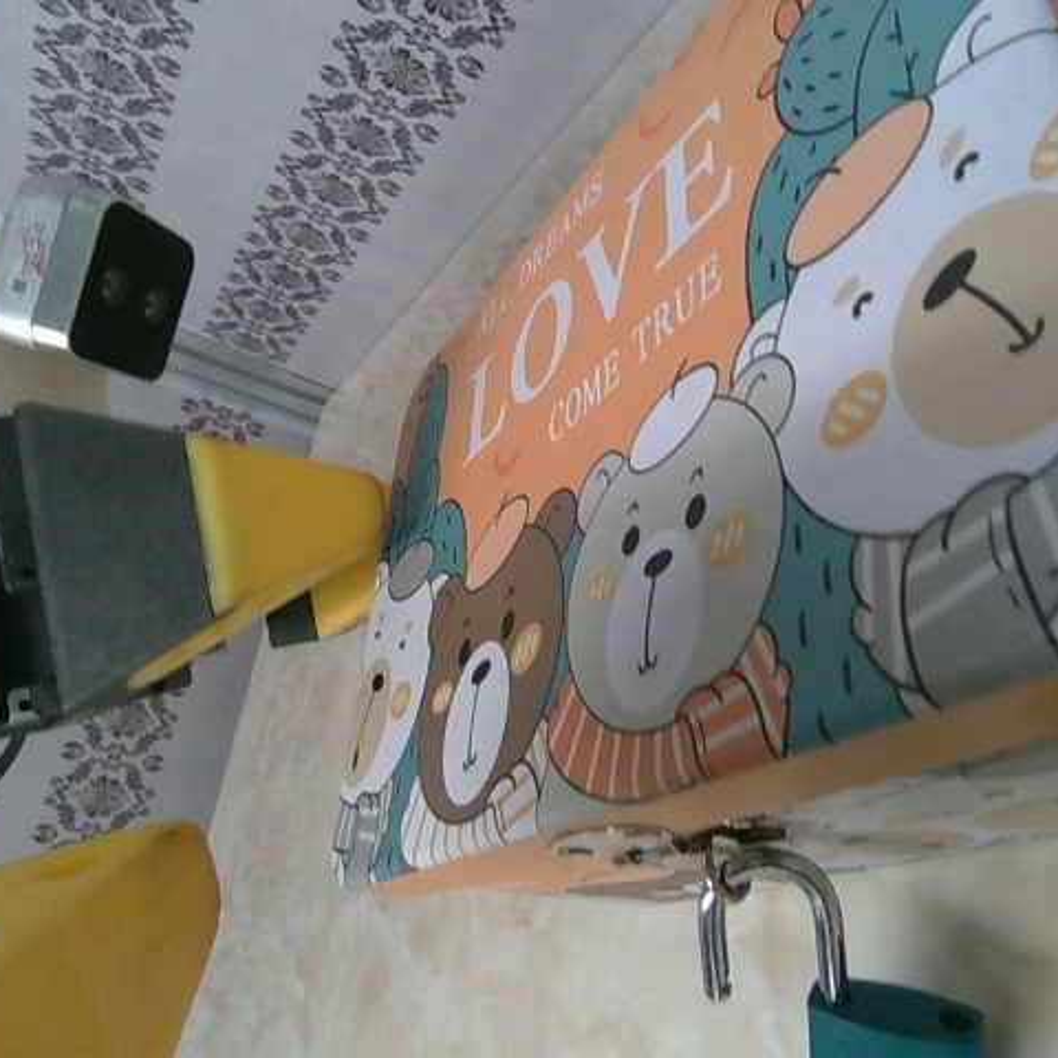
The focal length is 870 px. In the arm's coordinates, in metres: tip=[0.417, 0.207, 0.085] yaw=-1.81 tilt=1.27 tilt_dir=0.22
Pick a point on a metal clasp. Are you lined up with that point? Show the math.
Metal clasp: at (730, 880)
Going straight down, the gripper lands at: (1040, 925)
Error right in the picture ≈ -0.021 m
Error up in the picture ≈ 0.005 m
Picture right, in the arm's axes = (cos(yaw), sin(yaw)) = (cos(-1.81), sin(-1.81)) = (-0.237, -0.972)
Picture up, in the arm's axes = (-sin(yaw), cos(yaw)) = (0.972, -0.237)
Move = error right * picture right + error up * picture up = -0.021 * (-0.237, -0.972) + 0.005 * (0.972, -0.237) = (0.010, 0.019) m
Goal = tip + move = (0.417, 0.207) + (0.010, 0.019) = (0.427, 0.226) m
Length of the move = sqrt(0.010^2 + 0.019^2) = 0.021 m
Lined up (within 0.02 m)? 0.021 >= 0.02, so no
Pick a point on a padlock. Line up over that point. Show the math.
Padlock: at (856, 1019)
Going straight down, the gripper lands at: (1040, 925)
Error right in the picture ≈ -0.018 m
Error up in the picture ≈ -0.013 m
Picture right, in the arm's axes = (cos(yaw), sin(yaw)) = (cos(-1.81), sin(-1.81)) = (-0.237, -0.972)
Picture up, in the arm's axes = (-sin(yaw), cos(yaw)) = (0.972, -0.237)
Move = error right * picture right + error up * picture up = -0.018 * (-0.237, -0.972) + (-0.013) * (0.972, -0.237) = (-0.008, 0.021) m
Goal = tip + move = (0.417, 0.207) + (-0.008, 0.021) = (0.409, 0.228) m
Length of the move = sqrt((-0.008)^2 + 0.021^2) = 0.022 m
Lined up before the move (within 0.02 m)? 0.022 >= 0.02, so no
